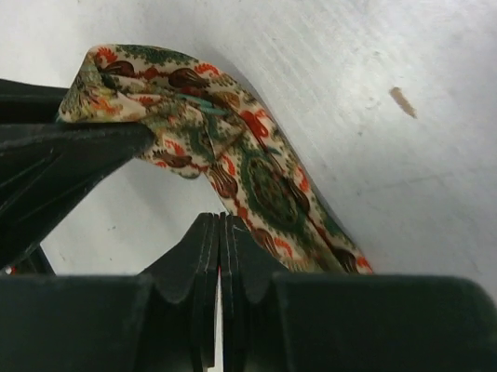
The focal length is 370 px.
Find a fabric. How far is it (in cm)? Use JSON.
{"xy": [214, 131], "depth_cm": 15.2}
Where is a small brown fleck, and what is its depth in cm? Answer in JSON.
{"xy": [396, 92], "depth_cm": 12.4}
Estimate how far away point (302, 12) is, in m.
0.138
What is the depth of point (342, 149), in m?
0.141
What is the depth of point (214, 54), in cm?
16.9
